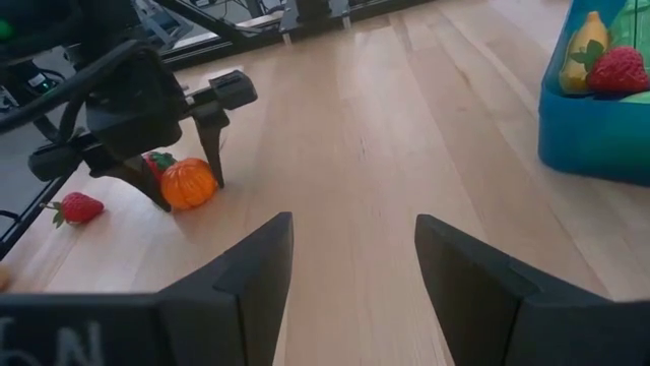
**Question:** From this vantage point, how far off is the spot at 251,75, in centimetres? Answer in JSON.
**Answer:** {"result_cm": 53.2}

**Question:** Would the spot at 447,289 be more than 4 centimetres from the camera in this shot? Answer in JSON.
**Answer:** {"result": true}

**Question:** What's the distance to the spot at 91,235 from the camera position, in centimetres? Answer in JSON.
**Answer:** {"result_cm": 34.1}

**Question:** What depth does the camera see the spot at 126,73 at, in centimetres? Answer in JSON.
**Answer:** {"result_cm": 24.6}

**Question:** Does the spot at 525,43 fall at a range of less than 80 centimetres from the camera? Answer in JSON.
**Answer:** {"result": true}

